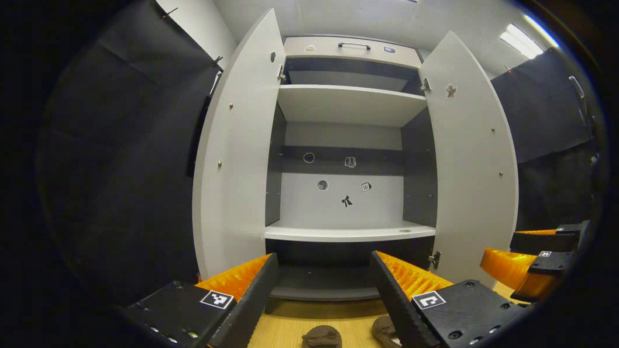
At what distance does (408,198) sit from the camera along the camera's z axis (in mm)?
624

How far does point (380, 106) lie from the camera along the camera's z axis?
547 millimetres

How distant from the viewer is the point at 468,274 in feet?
0.70

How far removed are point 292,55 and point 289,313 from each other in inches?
37.02

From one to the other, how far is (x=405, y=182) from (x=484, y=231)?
451mm

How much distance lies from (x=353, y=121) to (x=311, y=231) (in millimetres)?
490

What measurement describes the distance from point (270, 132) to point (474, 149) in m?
0.47

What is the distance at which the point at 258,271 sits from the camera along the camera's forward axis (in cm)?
11.8

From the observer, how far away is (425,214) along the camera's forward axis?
1.604 ft

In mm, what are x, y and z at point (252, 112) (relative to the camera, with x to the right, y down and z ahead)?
(-110, -132, 325)

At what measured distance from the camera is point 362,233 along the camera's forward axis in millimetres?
439

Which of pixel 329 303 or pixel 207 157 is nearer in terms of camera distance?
pixel 207 157

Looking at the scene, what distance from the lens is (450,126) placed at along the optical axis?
1.108ft

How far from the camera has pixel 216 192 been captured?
0.22 metres

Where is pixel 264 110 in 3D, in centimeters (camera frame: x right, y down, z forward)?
(-10.5, -16.5, 39.8)

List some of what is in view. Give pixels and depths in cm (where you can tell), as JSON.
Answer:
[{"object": "handle", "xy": [354, 44], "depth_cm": 49.5}, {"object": "open white shoe cabinet", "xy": [346, 232]}]

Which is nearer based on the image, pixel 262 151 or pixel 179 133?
pixel 262 151

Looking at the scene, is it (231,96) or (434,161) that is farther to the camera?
(434,161)
